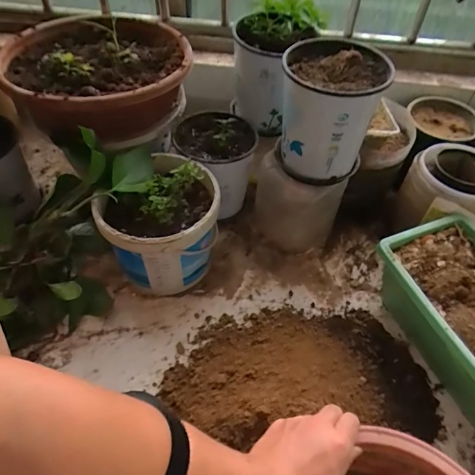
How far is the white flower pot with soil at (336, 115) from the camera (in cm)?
63.2
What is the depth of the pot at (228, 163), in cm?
78.9
